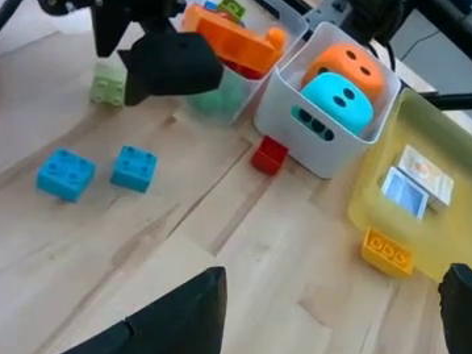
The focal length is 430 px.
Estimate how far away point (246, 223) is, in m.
0.43
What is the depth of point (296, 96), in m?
0.46
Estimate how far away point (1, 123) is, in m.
0.36
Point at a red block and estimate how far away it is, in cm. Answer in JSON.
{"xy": [271, 153], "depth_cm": 47.2}
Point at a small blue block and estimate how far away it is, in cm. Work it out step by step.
Position in the image: (134, 169)
Edge pixels: (116, 163), (152, 175)
Span in pixels = sqrt((152 - 116)**2 + (175 - 163)**2) = 38 px
Real span ~ 3.2 cm
Depth = focal length * real span / span in pixels = 430 * 3.2 / 38 = 36.2 cm
